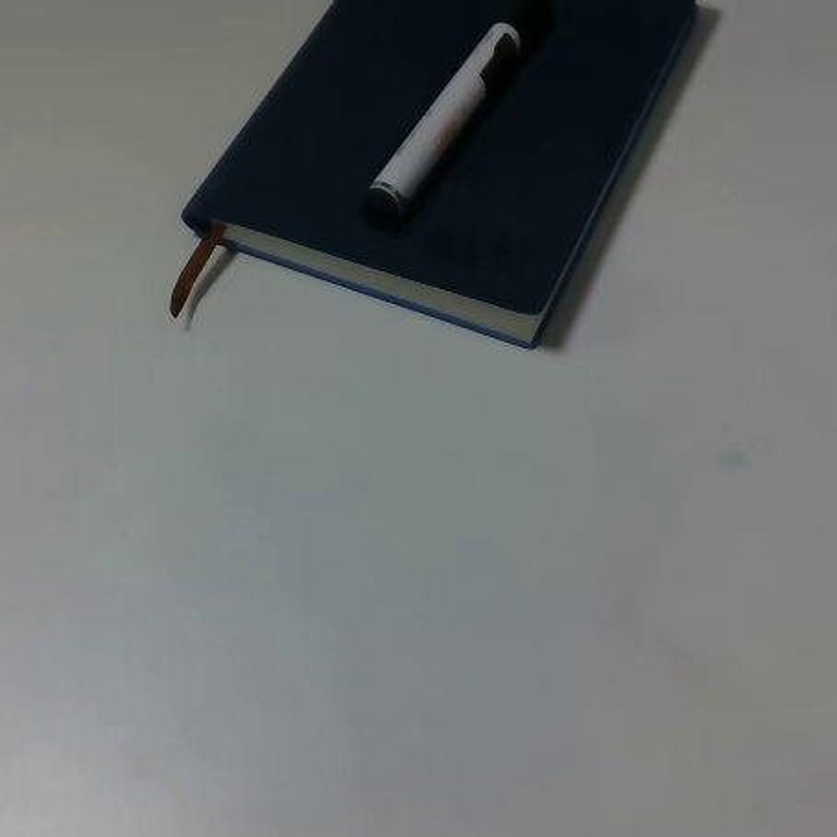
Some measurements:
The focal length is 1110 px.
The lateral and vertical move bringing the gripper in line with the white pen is 57mm to the right and 41mm up.
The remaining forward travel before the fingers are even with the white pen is 377mm.
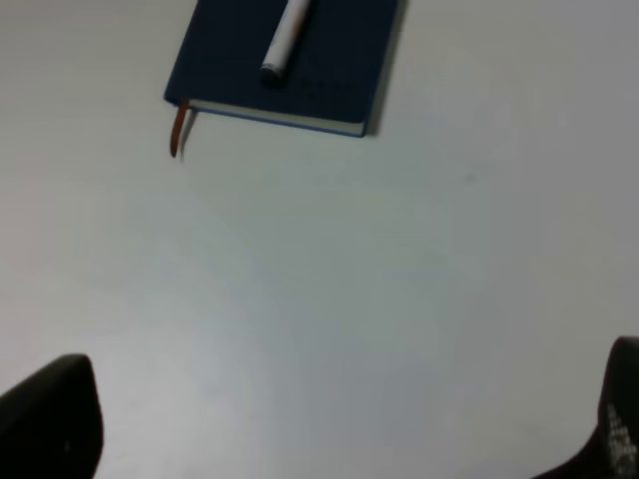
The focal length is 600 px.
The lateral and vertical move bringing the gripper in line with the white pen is 26mm to the left and 46mm up.
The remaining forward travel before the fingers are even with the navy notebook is 330mm.
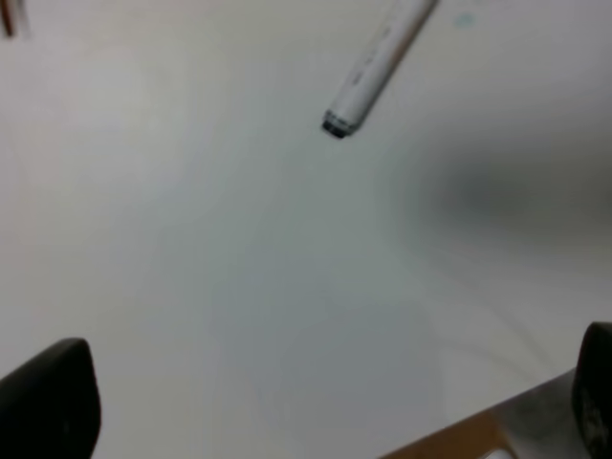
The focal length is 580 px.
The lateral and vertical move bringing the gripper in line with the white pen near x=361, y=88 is 22mm to the right and 31mm up.
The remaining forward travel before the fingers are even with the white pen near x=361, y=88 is 179mm.
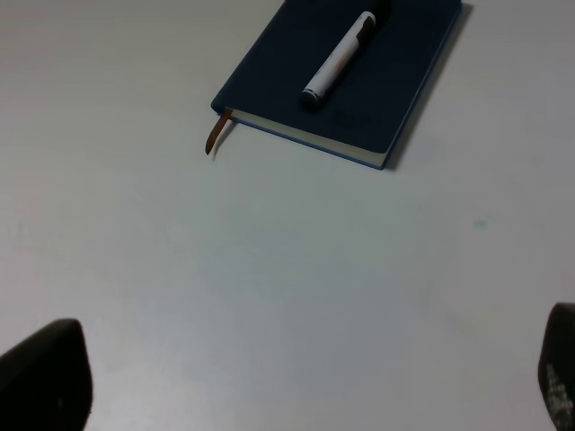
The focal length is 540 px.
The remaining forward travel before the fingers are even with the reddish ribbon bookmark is 324mm.
